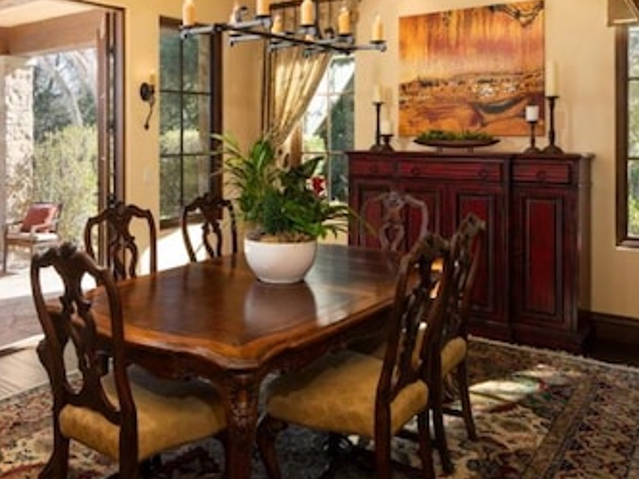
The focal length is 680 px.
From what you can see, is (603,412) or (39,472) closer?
(39,472)

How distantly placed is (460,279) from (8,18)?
6.41m

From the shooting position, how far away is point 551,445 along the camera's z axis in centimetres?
308

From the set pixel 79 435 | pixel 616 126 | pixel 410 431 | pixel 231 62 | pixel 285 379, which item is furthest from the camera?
pixel 231 62

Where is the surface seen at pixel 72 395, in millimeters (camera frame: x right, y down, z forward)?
(-821, 514, 2203)

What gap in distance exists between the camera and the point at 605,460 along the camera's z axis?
2954 millimetres

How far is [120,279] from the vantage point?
3.22 meters

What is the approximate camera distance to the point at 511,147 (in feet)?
16.2

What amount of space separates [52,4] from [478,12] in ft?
13.5

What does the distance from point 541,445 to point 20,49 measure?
22.7 feet

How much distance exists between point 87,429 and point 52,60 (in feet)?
25.7

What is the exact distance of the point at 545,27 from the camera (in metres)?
4.70

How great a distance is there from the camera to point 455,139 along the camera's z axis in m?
4.79

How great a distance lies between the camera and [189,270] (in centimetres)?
320

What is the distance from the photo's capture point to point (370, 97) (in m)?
5.44

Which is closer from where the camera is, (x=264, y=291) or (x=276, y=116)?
(x=264, y=291)

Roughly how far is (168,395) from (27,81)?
7.51m

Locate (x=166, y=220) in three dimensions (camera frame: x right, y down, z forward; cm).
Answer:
(-122, -16, 527)

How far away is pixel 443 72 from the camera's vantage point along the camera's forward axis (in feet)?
16.7

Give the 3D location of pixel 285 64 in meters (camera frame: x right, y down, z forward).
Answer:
(-0.30, -1.50, 5.69)

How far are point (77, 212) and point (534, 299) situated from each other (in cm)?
567

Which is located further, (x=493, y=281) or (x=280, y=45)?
(x=493, y=281)

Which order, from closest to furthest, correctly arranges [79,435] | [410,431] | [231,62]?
[79,435] → [410,431] → [231,62]
